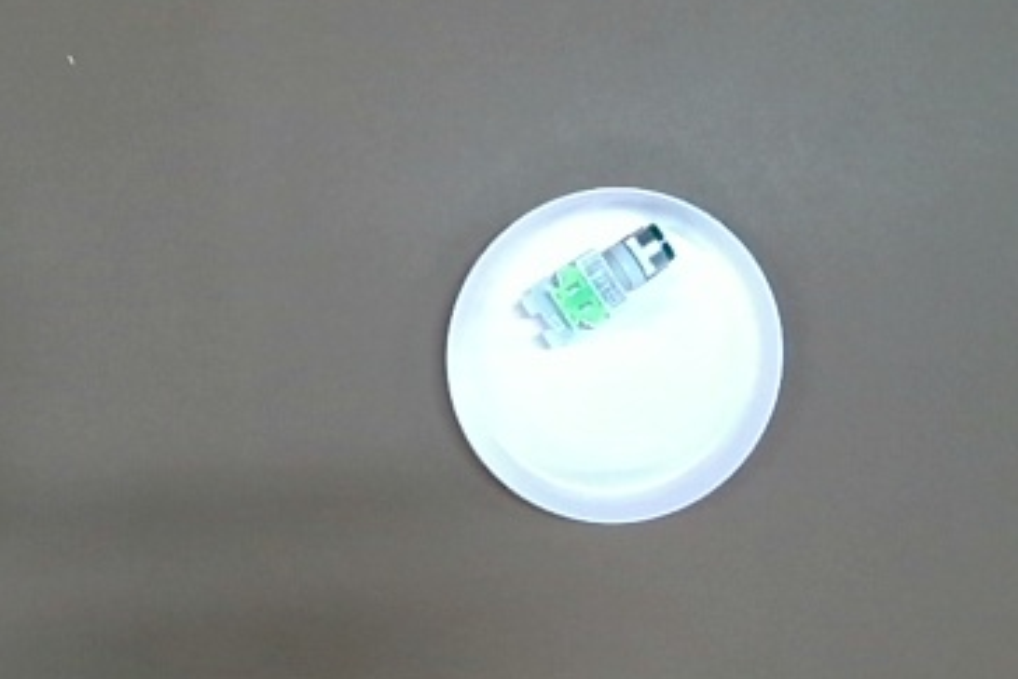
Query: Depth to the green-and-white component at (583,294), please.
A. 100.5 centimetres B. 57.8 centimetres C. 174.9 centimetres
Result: B.
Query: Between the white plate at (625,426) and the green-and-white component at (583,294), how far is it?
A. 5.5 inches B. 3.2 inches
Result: B.
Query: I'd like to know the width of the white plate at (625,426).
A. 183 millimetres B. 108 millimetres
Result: A.
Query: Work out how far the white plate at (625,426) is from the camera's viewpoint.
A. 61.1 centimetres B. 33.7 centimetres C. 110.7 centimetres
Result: A.
